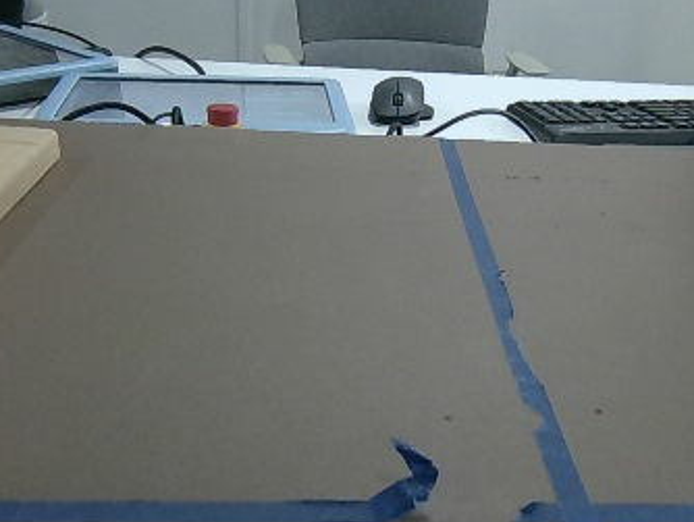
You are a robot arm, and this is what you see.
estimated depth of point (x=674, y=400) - 34.8 cm.
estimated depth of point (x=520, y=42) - 255.8 cm.
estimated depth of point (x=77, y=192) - 52.1 cm.
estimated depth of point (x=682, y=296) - 43.4 cm.
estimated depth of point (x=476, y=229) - 50.1 cm.
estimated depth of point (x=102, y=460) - 30.3 cm.
